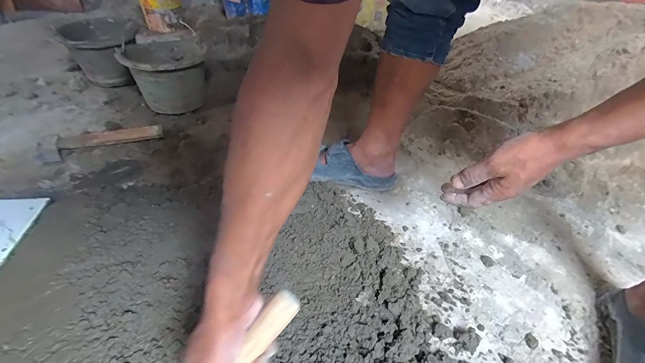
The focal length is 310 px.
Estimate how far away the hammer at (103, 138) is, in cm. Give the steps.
Edge pixels: (36, 150), (161, 137)
True size across the view ≈ 31.5 cm
Size in pixels = √((161 − 36)² + (150 − 137)²) = 126 px
Distance = focal length × true size ÷ size in pixels = 310 × 31.5 ÷ 126 = 77.5 cm
